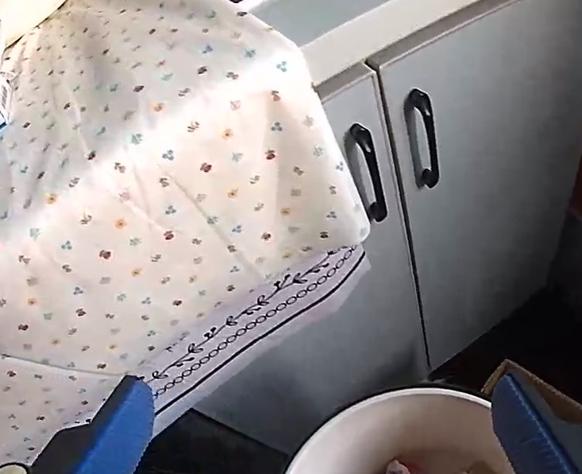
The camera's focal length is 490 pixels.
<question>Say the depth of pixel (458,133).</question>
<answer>Approximately 0.450 m</answer>
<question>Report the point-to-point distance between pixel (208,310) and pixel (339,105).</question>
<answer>Approximately 0.196 m</answer>
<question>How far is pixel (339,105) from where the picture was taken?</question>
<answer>Approximately 0.357 m</answer>
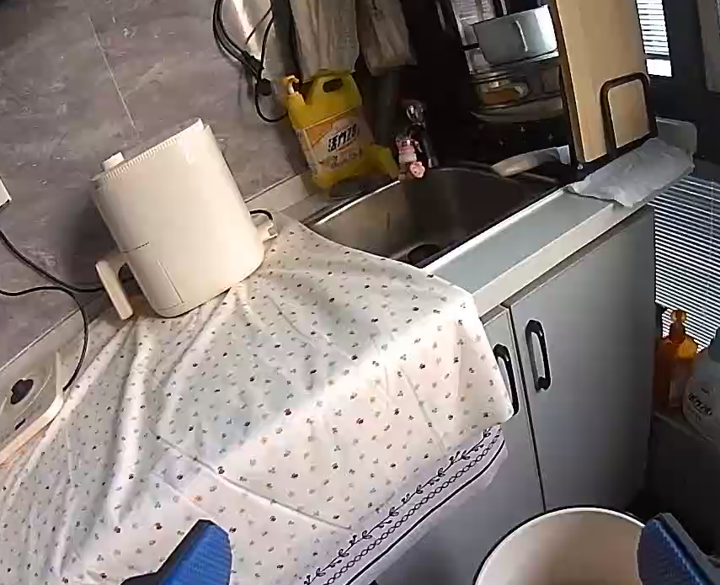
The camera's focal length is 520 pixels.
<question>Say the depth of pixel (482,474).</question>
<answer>Approximately 0.666 m</answer>
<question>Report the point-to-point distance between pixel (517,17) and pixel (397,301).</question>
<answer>Approximately 0.538 m</answer>
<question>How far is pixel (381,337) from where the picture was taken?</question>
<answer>Approximately 0.539 m</answer>
